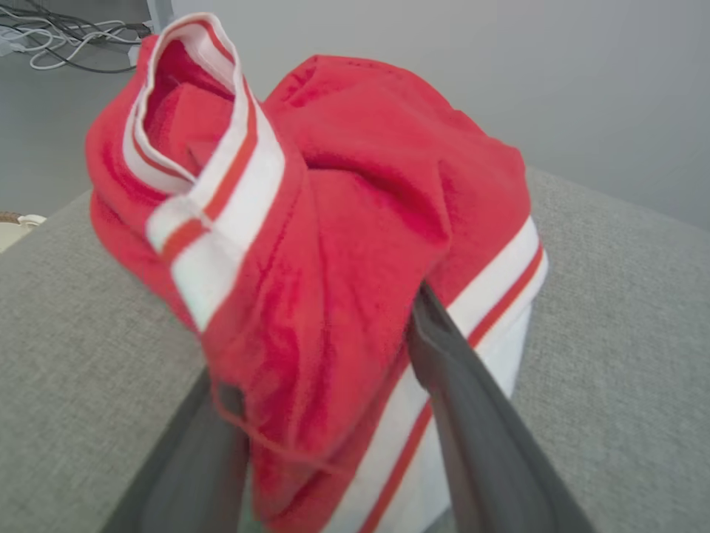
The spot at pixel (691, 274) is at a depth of 0.18 m.
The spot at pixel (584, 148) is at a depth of 0.45 m.
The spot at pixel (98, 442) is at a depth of 0.11 m.
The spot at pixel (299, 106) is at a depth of 0.17 m.
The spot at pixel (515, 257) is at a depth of 0.12 m.
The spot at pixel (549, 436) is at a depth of 0.12 m.
